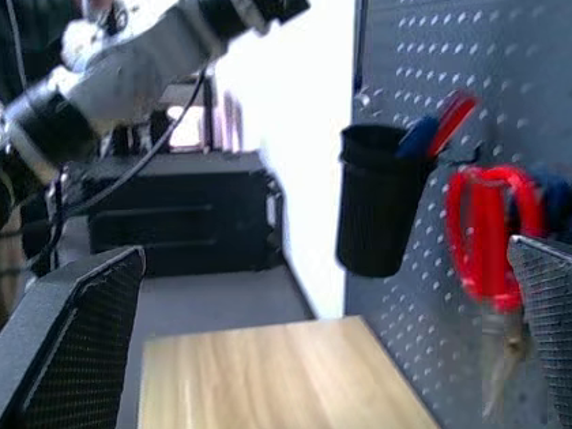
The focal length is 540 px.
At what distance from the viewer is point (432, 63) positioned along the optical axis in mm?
481

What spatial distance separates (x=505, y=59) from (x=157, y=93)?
24.5cm

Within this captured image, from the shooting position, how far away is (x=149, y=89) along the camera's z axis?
372mm

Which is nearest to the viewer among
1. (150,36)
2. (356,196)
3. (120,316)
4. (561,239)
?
(120,316)

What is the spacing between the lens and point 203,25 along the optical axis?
1.221ft

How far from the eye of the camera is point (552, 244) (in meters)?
0.095

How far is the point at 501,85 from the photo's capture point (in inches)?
15.19

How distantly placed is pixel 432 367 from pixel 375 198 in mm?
235

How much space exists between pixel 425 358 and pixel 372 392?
6.8 centimetres

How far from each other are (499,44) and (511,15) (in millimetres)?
22

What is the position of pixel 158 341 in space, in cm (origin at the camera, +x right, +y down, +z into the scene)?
(-16.3, 16.2, 68.4)

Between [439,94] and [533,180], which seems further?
[439,94]

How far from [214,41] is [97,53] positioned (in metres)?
0.080

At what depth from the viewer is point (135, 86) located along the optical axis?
36.7 cm

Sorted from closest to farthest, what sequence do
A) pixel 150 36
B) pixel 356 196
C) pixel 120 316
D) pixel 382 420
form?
pixel 120 316 → pixel 150 36 → pixel 356 196 → pixel 382 420

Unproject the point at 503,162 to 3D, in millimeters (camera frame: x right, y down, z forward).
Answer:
(159, -38, 395)

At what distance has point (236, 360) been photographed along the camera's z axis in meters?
0.635

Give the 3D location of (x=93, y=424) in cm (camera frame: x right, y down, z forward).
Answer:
(-2.7, 3.0, 7.5)

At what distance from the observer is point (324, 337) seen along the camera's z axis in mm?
678

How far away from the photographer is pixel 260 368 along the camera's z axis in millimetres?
617

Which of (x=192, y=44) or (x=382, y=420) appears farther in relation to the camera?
(x=382, y=420)

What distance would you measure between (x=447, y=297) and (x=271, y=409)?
0.208 meters
